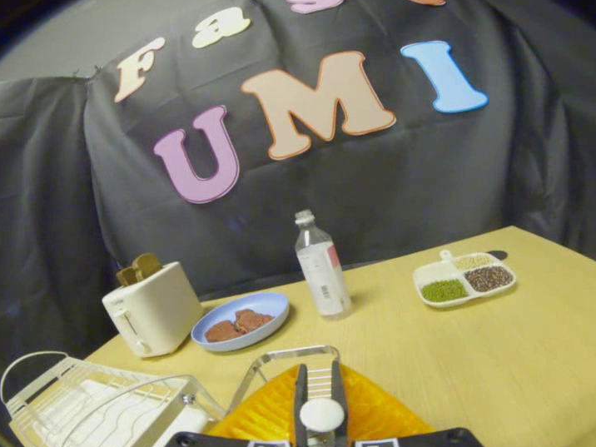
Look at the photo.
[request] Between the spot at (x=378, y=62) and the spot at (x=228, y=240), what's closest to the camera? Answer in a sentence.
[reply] It's the spot at (x=378, y=62).
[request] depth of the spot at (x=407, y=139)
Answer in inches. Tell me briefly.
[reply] Somewhere near 25.2 in.
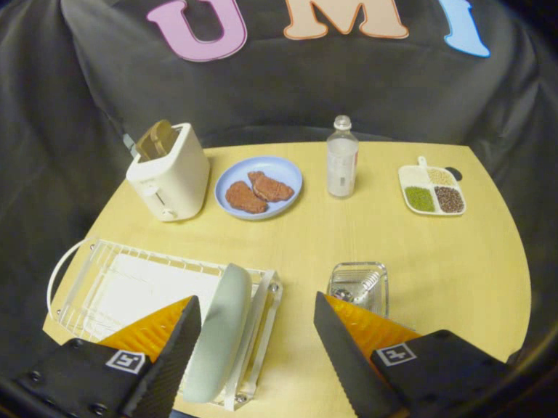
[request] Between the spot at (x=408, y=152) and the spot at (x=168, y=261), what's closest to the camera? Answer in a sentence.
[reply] It's the spot at (x=168, y=261).
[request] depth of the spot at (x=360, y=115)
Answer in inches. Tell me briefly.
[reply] Somewhere near 26.3 in.
